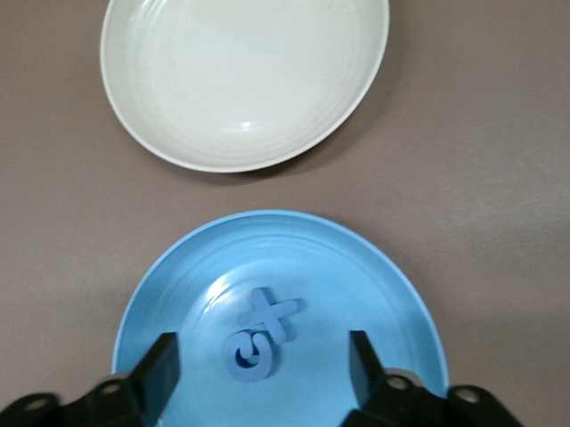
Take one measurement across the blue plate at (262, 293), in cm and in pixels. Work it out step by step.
Real span ~ 18.7 cm
Edge pixels: (123, 318), (430, 318)
Apparent span = 430 - 123 = 307 px
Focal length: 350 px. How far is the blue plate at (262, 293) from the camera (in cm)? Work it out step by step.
Distance = focal length * real span / apparent span = 350 * 18.7 / 307 = 21.3 cm
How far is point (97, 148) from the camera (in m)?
0.269
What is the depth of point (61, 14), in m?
0.290
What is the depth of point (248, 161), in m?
0.230
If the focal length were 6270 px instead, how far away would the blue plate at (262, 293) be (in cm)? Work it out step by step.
Distance = focal length * real span / apparent span = 6270 * 18.7 / 307 = 381.9 cm
